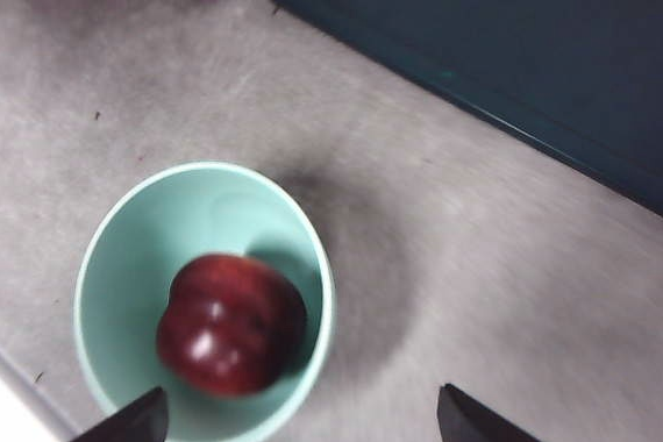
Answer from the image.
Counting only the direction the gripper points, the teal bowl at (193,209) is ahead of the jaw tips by 14.2 centimeters.
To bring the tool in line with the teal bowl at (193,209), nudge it left.
